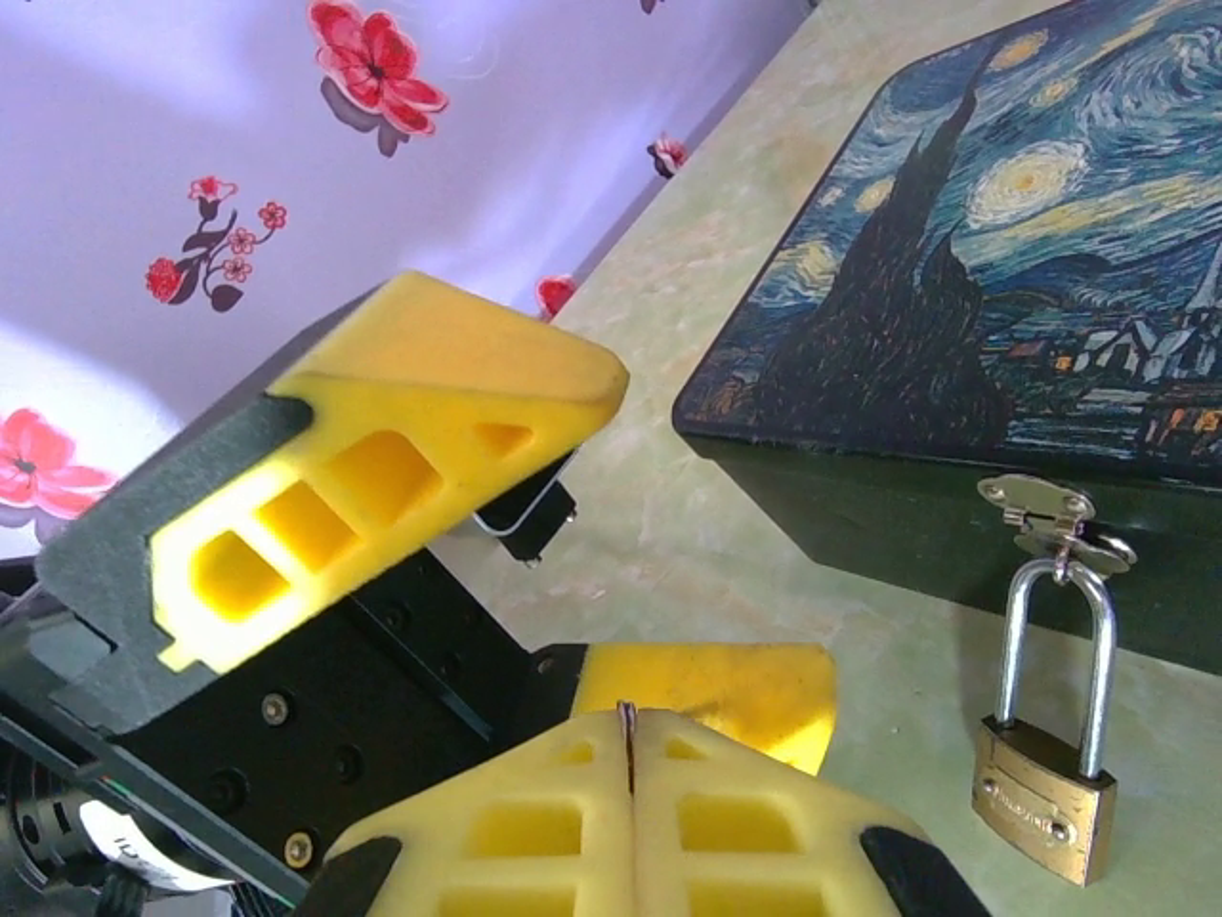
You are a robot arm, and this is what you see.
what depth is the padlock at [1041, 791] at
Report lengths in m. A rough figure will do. Looks like 0.17m.
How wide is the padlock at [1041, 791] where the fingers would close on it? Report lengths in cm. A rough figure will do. Something like 3cm.
